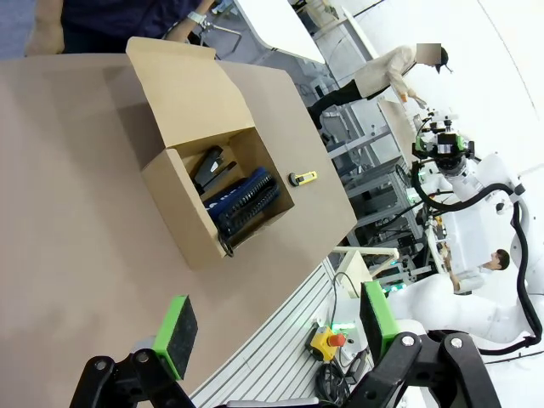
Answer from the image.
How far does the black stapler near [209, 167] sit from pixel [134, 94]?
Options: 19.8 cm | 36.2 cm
19.8 cm

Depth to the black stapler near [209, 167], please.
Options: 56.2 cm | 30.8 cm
56.2 cm

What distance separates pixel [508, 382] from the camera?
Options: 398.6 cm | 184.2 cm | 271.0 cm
184.2 cm

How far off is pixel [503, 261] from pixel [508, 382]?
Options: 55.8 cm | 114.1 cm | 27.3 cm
114.1 cm

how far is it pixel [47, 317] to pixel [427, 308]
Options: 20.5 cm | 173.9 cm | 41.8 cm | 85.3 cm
85.3 cm

